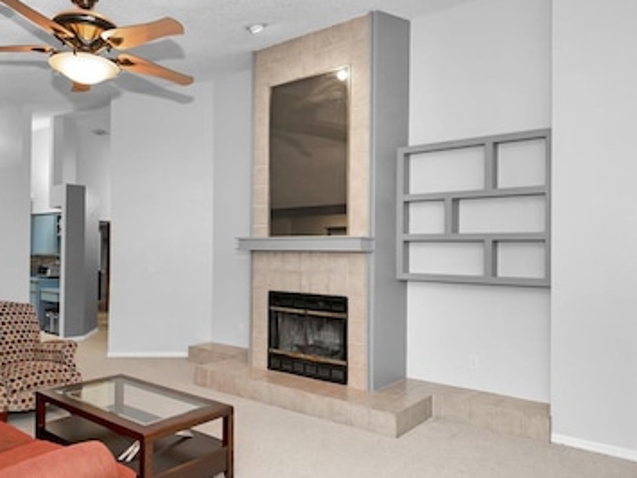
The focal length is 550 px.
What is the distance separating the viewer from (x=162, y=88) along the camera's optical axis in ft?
20.9

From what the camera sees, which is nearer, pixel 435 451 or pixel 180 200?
pixel 435 451

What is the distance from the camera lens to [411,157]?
482 cm

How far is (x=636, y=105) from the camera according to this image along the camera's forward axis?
364 centimetres

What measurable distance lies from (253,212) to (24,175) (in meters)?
3.30

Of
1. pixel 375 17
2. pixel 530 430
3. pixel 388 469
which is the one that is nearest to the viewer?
pixel 388 469

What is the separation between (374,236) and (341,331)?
0.84 meters

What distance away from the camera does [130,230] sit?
6.49 metres

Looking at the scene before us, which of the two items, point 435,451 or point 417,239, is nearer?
point 435,451

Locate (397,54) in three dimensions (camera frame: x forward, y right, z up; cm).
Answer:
(477, 63, 152)

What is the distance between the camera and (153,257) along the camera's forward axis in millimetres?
6474

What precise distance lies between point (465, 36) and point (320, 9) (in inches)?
46.7

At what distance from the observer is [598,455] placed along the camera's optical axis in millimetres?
3571

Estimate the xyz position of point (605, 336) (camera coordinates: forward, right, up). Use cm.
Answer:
(366, 180, -63)

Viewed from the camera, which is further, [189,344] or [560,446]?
[189,344]

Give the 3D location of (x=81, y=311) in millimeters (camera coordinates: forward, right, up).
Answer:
(8105, -3686, -1130)

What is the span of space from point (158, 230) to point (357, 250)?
3024 mm

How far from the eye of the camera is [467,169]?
15.0 ft

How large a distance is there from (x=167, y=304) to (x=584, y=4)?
195 inches

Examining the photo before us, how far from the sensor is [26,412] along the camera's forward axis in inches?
160

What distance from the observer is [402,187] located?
4719 mm

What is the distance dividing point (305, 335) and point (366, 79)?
2.21m

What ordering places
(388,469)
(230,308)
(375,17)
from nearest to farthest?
(388,469), (375,17), (230,308)
